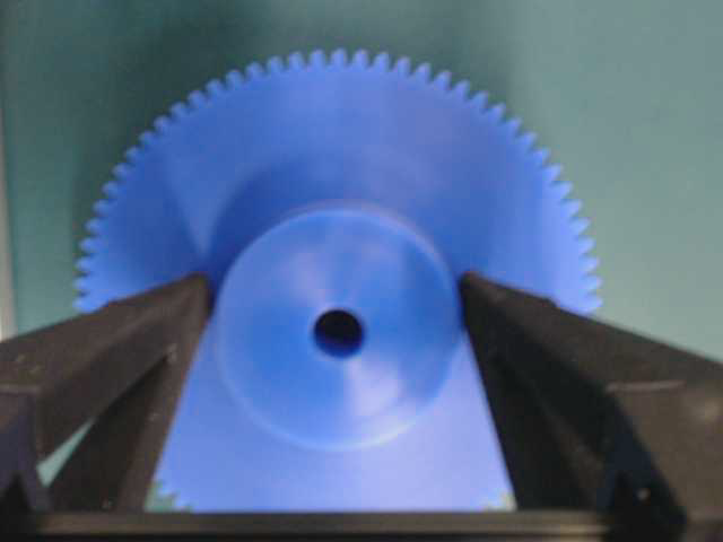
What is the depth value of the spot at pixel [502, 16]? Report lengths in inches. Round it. 6 inches.
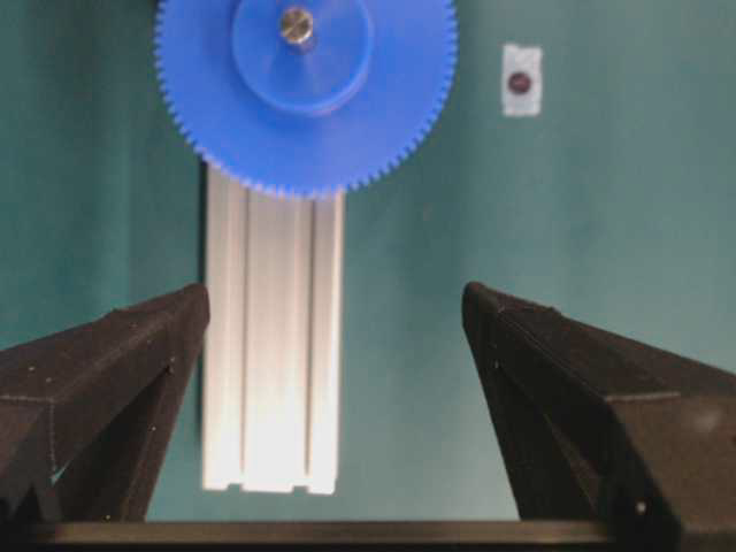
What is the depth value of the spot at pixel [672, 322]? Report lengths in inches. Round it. 13 inches.
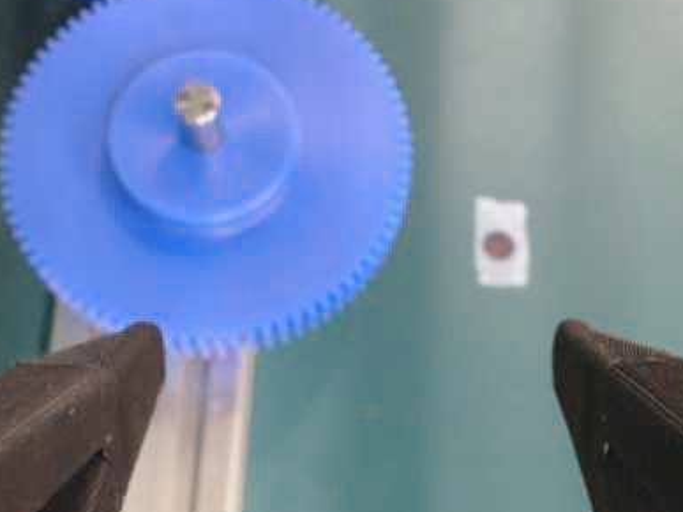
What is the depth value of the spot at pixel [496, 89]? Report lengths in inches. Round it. 16 inches.
